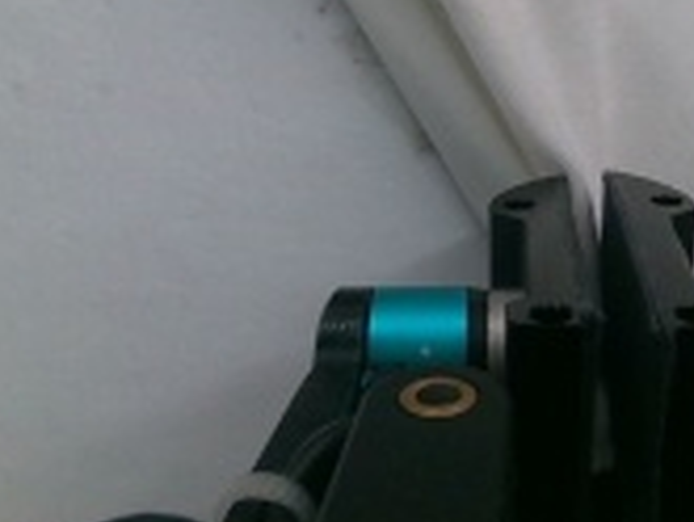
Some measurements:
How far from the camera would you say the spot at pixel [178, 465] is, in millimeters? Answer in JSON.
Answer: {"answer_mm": 106}
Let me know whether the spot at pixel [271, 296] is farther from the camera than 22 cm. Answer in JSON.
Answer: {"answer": false}
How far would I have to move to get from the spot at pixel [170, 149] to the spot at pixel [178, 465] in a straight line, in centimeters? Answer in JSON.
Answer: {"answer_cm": 4.2}
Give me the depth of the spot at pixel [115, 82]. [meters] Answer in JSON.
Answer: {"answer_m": 0.130}
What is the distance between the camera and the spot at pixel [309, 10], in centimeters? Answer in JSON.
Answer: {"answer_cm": 13.6}
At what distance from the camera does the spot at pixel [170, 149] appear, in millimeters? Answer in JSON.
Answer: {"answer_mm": 125}
